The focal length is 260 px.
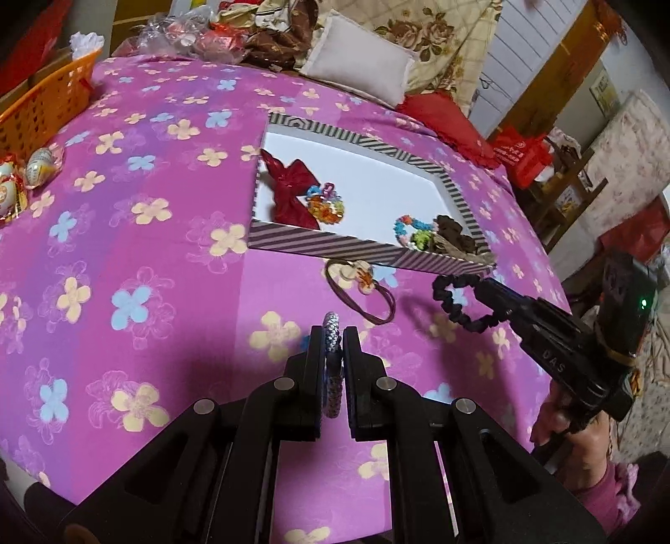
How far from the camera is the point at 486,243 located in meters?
0.335

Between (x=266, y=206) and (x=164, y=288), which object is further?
(x=266, y=206)

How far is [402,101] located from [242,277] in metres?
0.960

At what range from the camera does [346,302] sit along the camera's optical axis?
9.13 inches

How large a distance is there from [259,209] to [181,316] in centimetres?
13.3

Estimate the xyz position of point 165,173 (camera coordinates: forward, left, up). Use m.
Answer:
(0.231, 0.187, 0.113)

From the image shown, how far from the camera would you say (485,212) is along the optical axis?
0.505m

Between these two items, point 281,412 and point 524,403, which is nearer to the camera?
point 281,412

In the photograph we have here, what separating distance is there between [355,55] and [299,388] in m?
1.044

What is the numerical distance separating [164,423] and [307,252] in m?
0.189

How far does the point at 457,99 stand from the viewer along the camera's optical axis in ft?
2.834

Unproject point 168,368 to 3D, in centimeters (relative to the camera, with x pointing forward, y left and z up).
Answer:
(14.6, 11.4, -6.6)

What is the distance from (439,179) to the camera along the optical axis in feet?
1.434

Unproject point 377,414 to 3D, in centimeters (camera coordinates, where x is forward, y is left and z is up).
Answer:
(6.7, -1.4, -4.1)

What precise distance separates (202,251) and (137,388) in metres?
0.127

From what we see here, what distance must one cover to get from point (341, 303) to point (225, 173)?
0.647 ft

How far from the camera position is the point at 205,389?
0.493 ft

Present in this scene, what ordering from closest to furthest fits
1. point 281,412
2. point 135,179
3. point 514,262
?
point 281,412 < point 135,179 < point 514,262

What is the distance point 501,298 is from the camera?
17.6cm

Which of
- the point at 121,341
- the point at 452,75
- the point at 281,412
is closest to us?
the point at 281,412

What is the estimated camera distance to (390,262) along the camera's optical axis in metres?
0.269

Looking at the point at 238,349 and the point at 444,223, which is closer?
the point at 238,349

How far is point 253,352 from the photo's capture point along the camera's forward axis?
0.179 meters
